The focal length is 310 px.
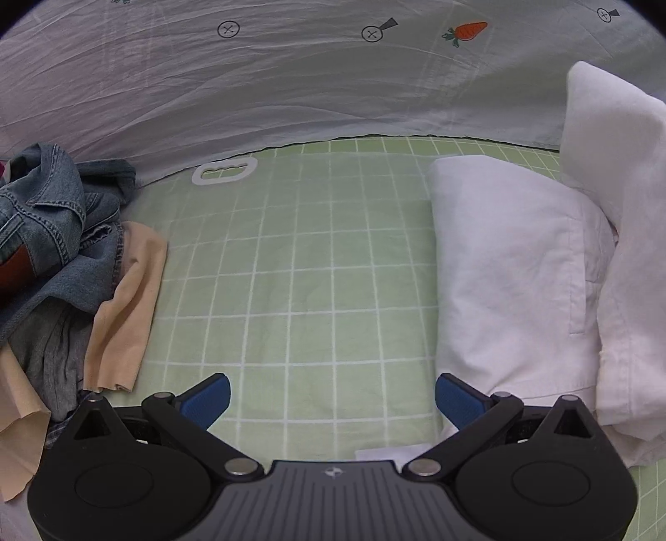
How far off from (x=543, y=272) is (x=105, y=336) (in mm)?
386

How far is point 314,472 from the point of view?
60 millimetres

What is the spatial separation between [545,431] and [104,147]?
1.856ft

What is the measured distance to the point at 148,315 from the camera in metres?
0.271

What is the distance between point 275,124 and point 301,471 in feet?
1.486

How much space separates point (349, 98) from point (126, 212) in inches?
14.19

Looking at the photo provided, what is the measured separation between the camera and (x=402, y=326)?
25.4 centimetres

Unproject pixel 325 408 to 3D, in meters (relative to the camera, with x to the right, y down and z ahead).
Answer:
(-0.007, 0.074, 0.225)

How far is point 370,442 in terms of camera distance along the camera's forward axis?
0.690 feet

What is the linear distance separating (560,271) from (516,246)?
0.160 ft

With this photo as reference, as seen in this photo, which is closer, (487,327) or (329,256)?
(487,327)

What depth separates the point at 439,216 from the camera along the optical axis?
0.248m

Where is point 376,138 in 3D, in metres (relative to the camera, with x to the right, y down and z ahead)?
(0.060, -0.243, 0.402)

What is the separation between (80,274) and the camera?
0.691 ft

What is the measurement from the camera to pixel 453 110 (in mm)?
389

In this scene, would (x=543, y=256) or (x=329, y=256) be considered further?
(x=329, y=256)

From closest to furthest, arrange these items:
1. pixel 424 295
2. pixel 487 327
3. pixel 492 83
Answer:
pixel 487 327 → pixel 424 295 → pixel 492 83

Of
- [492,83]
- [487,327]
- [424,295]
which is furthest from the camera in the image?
[492,83]

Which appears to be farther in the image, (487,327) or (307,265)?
(307,265)

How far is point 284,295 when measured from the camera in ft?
0.909

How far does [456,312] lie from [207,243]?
0.258 metres

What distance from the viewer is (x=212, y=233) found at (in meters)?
0.325

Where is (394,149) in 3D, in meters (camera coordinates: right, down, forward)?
(0.081, -0.215, 0.383)
